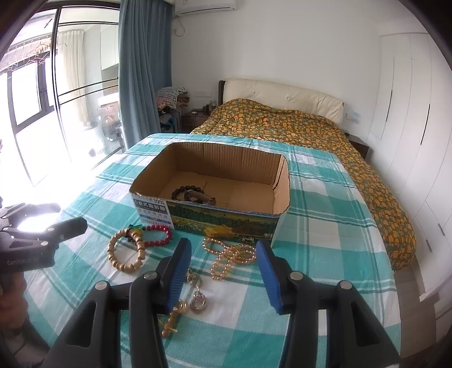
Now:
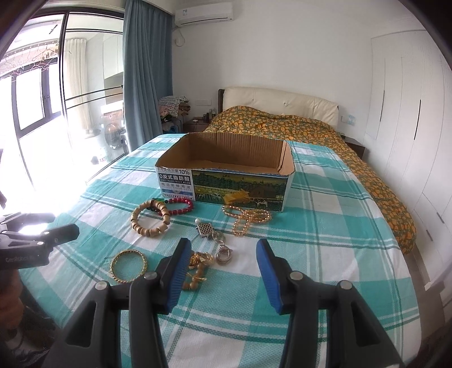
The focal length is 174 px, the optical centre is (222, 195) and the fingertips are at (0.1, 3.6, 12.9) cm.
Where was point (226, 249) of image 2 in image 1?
[201, 297]
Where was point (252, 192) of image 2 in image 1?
[236, 229]
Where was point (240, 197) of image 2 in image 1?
[222, 232]
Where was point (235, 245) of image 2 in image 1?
[212, 290]
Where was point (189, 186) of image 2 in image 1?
[166, 216]
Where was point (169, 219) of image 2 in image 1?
[144, 254]
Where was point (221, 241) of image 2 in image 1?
[197, 286]
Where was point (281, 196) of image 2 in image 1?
[270, 234]
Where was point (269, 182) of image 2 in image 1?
[256, 221]
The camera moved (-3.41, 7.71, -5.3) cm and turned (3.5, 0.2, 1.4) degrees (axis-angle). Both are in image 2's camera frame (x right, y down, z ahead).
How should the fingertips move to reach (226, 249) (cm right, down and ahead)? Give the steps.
Match in image 1: (201, 297)
Lens distortion: too large to triangulate
Depth by eye ≈ 26.6 cm
Right of the camera ≈ 0.6 cm
Down from the camera ≈ 8.5 cm
Offset = (right, down, depth) - fingertips = (0.6, 8.5, 26.6) - (0.1, 3.6, 12.9) = (0.5, 4.9, 13.7) cm
If I closed now, would that point be between the fingertips? no
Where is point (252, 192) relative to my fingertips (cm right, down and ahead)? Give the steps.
Match in image 1: (236, 229)
Lens distortion: small
Without the rotation = (236, 229) rotated by (-3.5, -0.2, -1.4) degrees = (237, 240)
Shift in y = 240 - 192 = 48 px
Pixels from centre = 240 - 195 = 45 px
Depth = (focal length × move down - pixels from centre × move ahead) / shift = (174 × 7.71 - 45 × (-5.3)) / 48 = (1341.54 - (-238.5)) / 48 = 1580.04 / 48 = 32.9 cm
Right of the camera = (x - centre x) × depth / focal length = (252 - 222) × 32.9 / 174 = 5.7 cm
Down from the camera = (y - centre y) × depth / focal length = (192 - 195) × 32.9 / 174 = -0.6 cm
Offset = (right, down, depth) - fingertips = (5.7, -0.6, 32.9) - (0.1, 3.6, 12.9) = (5.6, -4.2, 20.0) cm
If I closed now, would that point be between the fingertips? no
